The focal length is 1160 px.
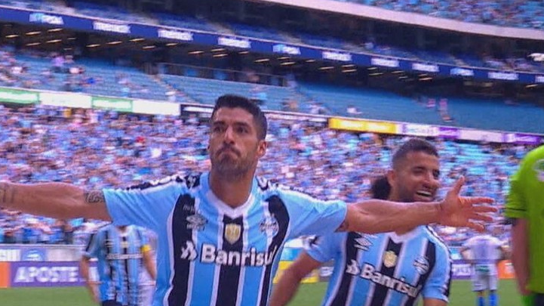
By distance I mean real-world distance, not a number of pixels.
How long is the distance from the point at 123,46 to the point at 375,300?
147 feet

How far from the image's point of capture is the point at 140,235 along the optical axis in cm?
1113

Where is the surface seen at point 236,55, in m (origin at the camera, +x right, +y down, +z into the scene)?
(-1.68, -4.62, 54.84)

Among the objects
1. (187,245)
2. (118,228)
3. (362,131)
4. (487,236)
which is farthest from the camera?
(362,131)

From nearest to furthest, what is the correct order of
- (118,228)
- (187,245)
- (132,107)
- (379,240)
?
1. (187,245)
2. (379,240)
3. (118,228)
4. (132,107)

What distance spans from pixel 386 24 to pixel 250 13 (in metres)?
8.24

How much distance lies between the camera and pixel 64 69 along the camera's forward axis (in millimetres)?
45856

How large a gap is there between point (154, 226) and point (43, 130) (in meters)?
33.7

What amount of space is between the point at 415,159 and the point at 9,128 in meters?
32.3

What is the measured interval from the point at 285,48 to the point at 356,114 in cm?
480

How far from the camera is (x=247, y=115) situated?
5573mm

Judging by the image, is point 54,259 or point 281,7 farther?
point 281,7

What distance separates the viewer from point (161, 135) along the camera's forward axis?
4286 centimetres

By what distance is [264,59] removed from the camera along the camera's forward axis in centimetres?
5571

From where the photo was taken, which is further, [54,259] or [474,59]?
[474,59]

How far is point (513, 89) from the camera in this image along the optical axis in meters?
64.5

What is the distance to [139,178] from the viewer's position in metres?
38.5

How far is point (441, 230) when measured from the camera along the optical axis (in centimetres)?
3803

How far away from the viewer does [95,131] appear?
40279 millimetres

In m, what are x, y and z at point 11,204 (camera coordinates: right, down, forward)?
(-1.24, 0.25, 5.53)

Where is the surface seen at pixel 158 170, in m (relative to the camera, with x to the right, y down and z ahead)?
(-3.91, 0.59, 39.66)

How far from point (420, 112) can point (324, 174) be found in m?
14.6

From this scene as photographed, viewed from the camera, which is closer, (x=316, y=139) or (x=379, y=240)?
(x=379, y=240)
